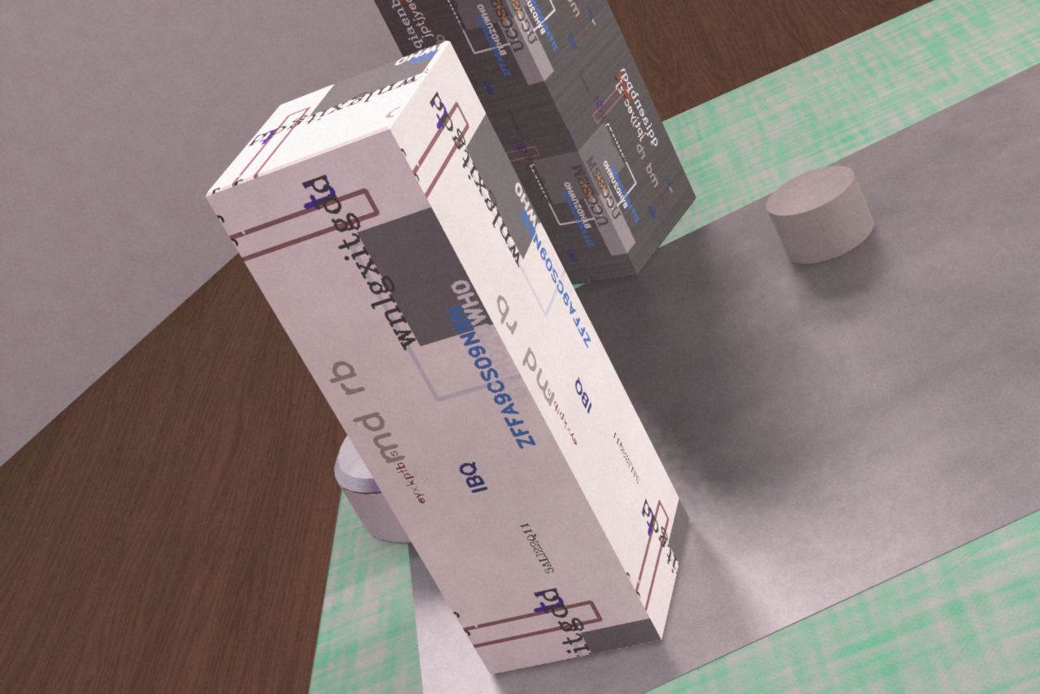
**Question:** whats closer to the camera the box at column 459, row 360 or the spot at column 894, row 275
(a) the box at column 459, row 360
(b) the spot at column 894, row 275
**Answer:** a

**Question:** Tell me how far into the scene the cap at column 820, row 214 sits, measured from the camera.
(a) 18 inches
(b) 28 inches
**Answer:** b

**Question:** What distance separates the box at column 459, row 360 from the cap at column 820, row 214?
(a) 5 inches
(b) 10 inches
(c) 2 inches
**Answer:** b

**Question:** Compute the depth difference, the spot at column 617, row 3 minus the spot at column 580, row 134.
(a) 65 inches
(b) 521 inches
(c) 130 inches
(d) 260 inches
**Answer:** c

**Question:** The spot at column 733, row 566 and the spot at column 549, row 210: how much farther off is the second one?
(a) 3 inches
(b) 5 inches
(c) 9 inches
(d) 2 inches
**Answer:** c

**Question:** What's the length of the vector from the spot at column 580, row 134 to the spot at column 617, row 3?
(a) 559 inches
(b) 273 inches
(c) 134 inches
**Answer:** c

